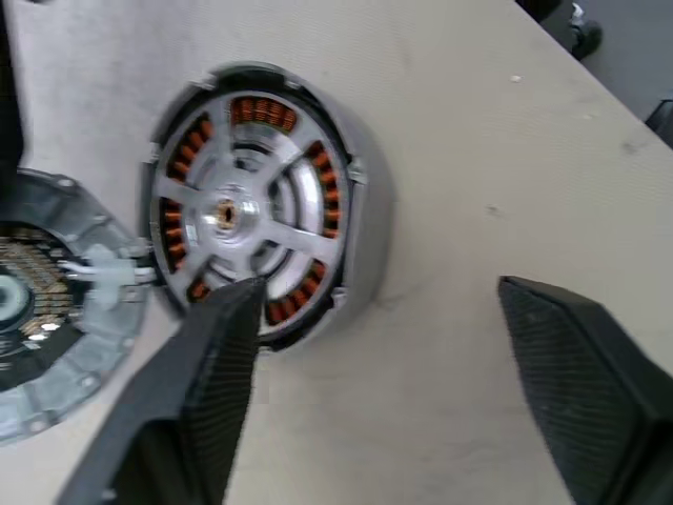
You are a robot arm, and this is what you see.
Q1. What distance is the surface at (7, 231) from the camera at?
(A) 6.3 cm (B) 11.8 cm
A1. B

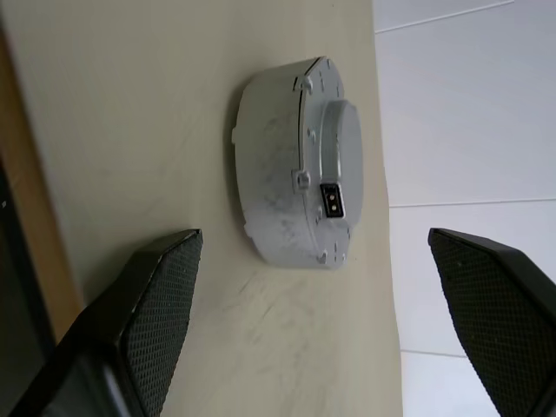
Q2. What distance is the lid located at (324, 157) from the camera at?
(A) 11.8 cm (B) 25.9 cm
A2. A

